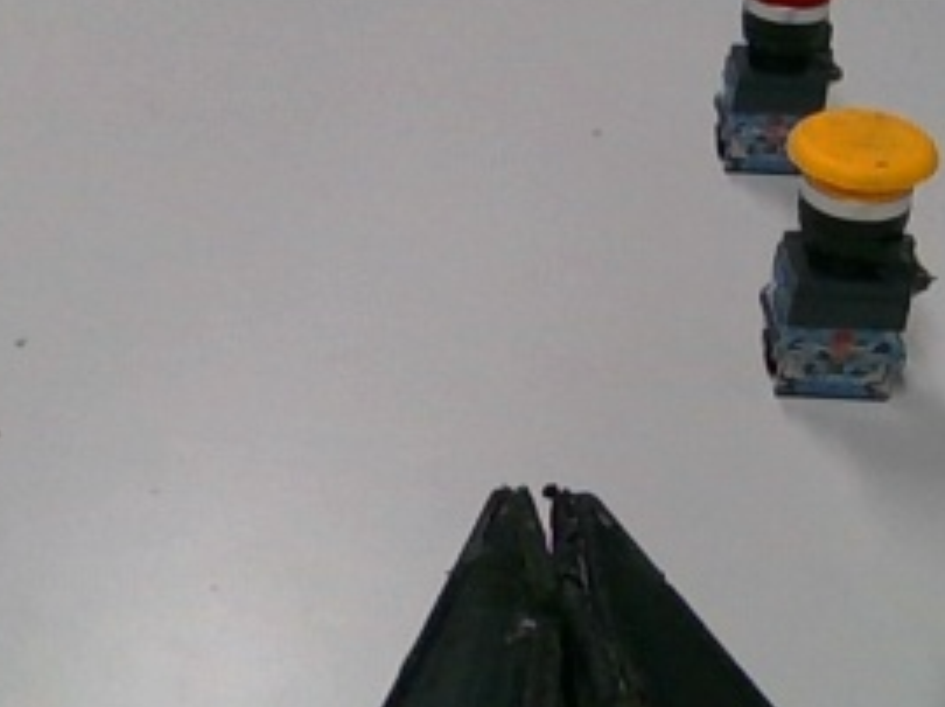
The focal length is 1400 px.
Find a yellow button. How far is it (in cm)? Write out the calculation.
Pixel: (859, 152)
Edge pixels: (789, 154), (936, 154)
Span in pixels = 936 - 789 = 147 px
Actual span ~ 3.6 cm
Depth = focal length * actual span / span in pixels = 1400 * 3.6 / 147 = 34.3 cm
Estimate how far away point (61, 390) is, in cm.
38.9
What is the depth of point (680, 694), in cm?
7.6
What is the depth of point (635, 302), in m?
0.426
